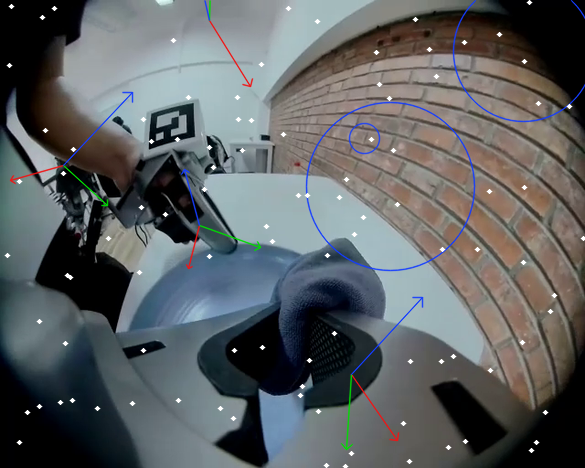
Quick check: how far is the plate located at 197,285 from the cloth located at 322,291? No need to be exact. 16 cm
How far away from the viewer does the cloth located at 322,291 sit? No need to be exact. 9 cm
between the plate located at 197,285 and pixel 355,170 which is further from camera Pixel 355,170
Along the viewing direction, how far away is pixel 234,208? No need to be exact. 33 cm
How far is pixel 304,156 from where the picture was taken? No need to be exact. 89 cm
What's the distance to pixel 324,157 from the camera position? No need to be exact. 68 cm
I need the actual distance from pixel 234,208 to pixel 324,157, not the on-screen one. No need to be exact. 58 cm
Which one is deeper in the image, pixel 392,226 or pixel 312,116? Pixel 312,116
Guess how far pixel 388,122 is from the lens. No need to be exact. 31 cm
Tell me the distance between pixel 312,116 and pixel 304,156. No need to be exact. 27 cm
